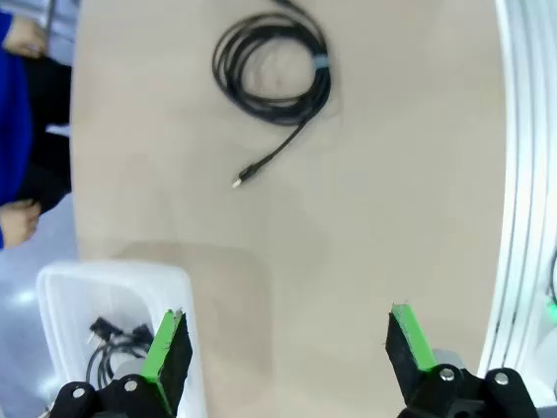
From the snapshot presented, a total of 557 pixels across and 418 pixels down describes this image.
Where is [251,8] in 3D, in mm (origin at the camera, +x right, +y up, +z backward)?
(-35, 248, -395)

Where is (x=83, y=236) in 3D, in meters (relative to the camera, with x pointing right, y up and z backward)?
(-0.306, -0.040, -0.504)

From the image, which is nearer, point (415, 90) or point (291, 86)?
point (415, 90)

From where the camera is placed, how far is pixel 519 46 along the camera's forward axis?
1.437 ft

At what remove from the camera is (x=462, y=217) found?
37.0cm

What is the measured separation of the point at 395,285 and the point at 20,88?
2.521ft

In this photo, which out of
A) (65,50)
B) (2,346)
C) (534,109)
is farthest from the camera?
(2,346)

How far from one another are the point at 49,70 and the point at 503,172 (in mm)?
880

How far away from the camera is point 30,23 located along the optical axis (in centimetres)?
55.2

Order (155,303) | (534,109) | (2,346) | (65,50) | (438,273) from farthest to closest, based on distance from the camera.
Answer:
1. (2,346)
2. (65,50)
3. (534,109)
4. (438,273)
5. (155,303)

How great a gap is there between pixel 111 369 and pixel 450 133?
0.56 metres

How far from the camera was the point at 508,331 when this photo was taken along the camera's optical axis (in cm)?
50.5

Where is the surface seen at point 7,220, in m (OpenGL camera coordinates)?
(-0.556, -0.017, -0.586)

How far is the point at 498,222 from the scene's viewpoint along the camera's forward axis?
359 mm

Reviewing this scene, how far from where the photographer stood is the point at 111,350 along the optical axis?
455mm

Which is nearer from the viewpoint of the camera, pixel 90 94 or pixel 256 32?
pixel 256 32

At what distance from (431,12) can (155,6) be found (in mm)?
359

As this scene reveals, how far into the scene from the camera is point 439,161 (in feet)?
1.21

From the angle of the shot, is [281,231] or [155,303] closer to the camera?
[155,303]

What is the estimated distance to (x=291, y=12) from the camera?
385mm

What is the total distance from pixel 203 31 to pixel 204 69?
0.05 meters

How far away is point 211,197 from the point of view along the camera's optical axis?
1.441ft

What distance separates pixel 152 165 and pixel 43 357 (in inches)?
89.68
